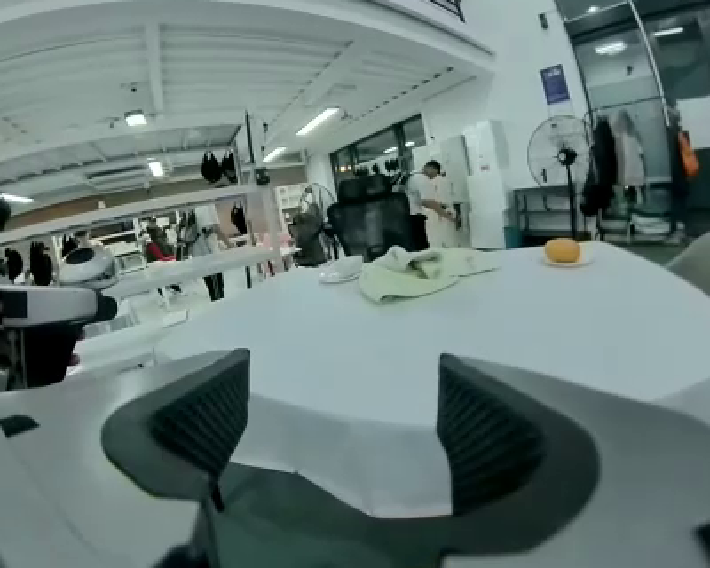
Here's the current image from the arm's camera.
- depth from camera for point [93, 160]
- 120.7 cm.
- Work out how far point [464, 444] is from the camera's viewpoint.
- 8.4 cm.
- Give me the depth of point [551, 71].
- 210.2 cm.
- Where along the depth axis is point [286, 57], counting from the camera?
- 206.1 cm.
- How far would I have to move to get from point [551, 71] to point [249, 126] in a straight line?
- 339.9 cm.
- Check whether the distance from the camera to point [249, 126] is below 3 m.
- Yes.
